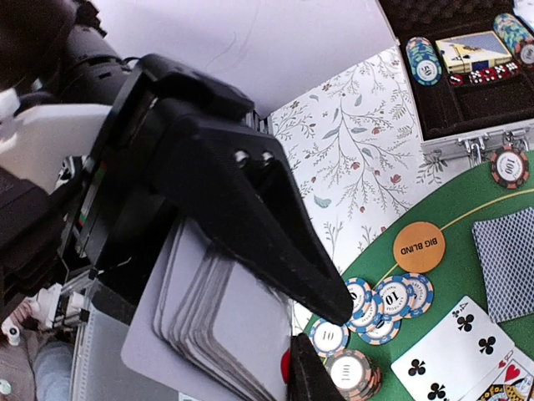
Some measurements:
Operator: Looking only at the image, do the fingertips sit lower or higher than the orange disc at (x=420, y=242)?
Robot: lower
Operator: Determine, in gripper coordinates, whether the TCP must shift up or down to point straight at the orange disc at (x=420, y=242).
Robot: down
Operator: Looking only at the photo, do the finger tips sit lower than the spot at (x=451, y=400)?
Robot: no
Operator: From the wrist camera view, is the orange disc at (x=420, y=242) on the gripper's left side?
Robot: no
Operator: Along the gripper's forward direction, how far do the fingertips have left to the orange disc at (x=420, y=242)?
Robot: around 127 millimetres
